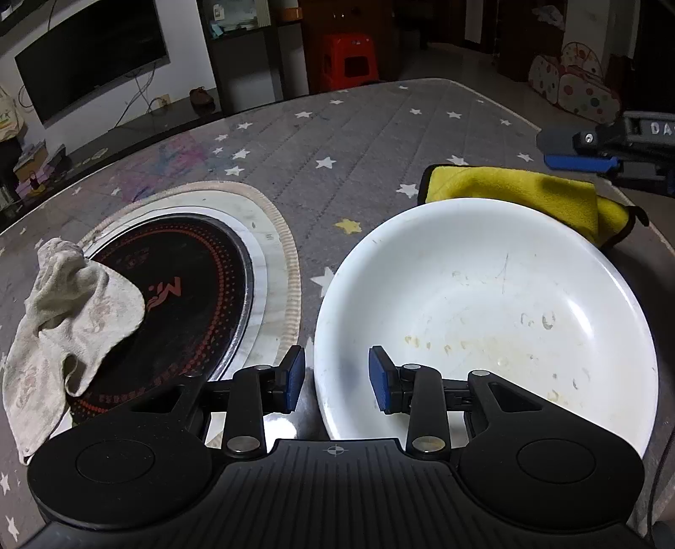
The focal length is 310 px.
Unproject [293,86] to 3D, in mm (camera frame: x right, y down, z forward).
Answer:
(-296, -1324, 1894)

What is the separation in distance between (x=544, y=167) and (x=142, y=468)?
43.4cm

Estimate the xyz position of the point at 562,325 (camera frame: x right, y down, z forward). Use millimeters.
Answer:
(160, 34, 179)

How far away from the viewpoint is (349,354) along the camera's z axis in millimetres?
157

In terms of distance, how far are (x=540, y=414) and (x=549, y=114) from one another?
2.992 meters

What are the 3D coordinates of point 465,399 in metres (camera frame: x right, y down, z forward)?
(0.041, 0.039, 0.089)

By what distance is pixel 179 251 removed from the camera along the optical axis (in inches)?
10.39

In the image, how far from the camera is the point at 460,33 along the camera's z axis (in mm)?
3304

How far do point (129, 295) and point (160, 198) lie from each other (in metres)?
0.139

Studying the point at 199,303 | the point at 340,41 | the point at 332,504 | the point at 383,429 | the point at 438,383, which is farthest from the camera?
the point at 340,41

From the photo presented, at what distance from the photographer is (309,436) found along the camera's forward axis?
0.522 ft

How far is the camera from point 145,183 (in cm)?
34.5

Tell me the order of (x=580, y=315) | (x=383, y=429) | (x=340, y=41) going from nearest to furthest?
(x=383, y=429)
(x=580, y=315)
(x=340, y=41)

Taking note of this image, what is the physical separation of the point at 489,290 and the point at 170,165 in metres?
0.403

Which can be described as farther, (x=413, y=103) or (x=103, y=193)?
(x=413, y=103)

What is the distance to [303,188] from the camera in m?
0.299

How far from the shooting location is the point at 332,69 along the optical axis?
170.1cm

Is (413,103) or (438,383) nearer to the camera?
(438,383)

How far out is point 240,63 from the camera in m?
1.596

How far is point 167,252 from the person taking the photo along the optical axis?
0.867 ft

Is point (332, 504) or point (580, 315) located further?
point (580, 315)

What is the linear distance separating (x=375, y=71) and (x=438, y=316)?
2093 mm

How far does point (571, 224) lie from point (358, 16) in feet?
7.690
